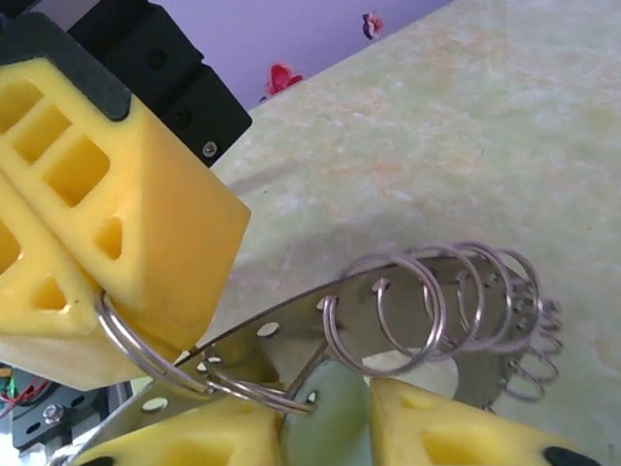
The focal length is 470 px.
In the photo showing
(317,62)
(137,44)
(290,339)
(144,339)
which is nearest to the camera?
(144,339)

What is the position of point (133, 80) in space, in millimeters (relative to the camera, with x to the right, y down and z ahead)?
(-50, -43, 131)

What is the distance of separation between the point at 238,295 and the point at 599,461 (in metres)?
0.268

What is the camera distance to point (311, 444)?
96 millimetres

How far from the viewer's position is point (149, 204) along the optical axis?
7.3 centimetres

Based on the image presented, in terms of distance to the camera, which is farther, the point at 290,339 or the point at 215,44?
the point at 215,44

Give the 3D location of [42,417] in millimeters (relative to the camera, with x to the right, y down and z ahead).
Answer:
(-199, 137, 355)

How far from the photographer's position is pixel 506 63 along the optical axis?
522mm

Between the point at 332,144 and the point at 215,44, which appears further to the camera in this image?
the point at 215,44

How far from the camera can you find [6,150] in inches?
3.24

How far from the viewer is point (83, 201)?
75 mm

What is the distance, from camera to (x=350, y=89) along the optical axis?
0.590m

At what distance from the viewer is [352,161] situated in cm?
48.0

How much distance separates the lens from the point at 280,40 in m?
0.698

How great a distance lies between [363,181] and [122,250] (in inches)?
15.44

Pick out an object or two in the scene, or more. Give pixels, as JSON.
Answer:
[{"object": "keyring", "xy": [261, 392]}]

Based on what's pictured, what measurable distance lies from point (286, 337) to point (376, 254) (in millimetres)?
273

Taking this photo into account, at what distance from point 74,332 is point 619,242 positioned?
35.1cm
